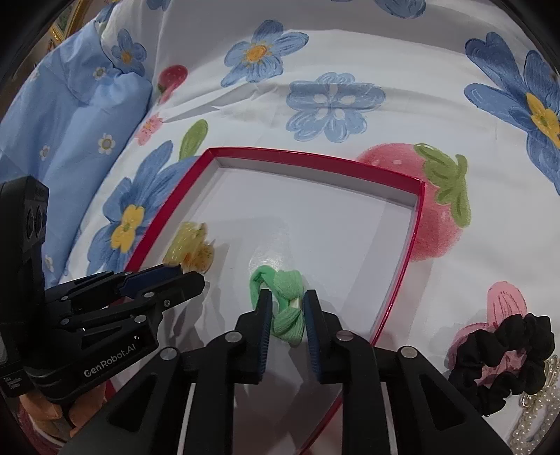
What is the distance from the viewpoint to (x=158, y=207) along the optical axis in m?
0.23

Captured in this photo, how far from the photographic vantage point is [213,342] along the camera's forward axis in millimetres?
73

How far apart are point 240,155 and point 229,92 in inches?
5.62

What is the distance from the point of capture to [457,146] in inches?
4.83

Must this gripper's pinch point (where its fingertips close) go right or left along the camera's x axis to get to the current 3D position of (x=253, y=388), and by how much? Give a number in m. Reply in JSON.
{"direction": "left", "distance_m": 0.021}

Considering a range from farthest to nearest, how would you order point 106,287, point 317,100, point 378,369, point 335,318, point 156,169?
point 156,169
point 317,100
point 106,287
point 335,318
point 378,369

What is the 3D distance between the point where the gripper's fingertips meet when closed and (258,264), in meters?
0.04

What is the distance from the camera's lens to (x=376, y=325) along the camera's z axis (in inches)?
4.14

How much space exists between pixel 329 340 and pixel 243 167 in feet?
0.59

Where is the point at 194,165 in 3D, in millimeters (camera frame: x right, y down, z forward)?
(-96, -79, 204)

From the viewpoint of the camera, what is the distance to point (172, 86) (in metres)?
0.33

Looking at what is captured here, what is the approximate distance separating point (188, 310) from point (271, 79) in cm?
27.7

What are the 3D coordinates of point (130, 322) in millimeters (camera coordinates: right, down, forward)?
(-78, 41, 82)

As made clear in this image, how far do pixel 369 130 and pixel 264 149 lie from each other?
3.86 inches

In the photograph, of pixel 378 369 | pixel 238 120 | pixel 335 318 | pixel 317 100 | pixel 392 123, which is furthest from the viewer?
pixel 238 120

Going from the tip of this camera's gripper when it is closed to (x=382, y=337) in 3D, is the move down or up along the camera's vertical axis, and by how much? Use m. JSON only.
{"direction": "down", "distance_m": 0.019}

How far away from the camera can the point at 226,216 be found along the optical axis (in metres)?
0.19

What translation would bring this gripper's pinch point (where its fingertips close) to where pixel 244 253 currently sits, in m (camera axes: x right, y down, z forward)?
(-0.032, -0.026, 0.034)

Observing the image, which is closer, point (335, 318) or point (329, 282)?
point (335, 318)

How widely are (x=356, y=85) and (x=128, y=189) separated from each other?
364 mm

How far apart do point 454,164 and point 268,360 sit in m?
0.20

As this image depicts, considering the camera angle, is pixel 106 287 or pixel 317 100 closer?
pixel 106 287

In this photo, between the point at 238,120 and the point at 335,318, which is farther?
the point at 238,120

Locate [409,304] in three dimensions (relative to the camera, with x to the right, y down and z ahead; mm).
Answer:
(73, 38, 107)

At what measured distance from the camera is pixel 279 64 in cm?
21.7

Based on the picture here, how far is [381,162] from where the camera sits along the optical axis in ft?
0.50

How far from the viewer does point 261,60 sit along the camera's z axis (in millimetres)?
225
